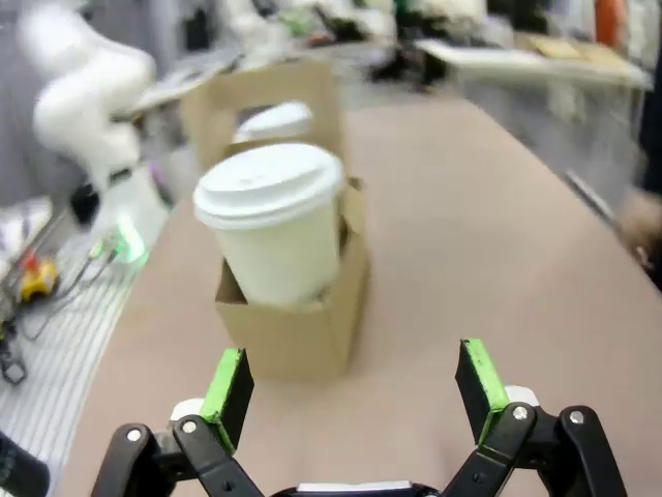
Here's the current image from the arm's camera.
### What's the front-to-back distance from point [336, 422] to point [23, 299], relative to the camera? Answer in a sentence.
Relative to point [336, 422], point [23, 299] is further back by 404 millimetres.

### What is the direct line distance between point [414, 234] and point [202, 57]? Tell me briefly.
Straight-line distance, point [414, 234] to point [202, 57]: 2858 millimetres.

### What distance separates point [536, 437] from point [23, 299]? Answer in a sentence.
The straight-line distance between point [536, 437] and point [23, 299] is 972 millimetres.

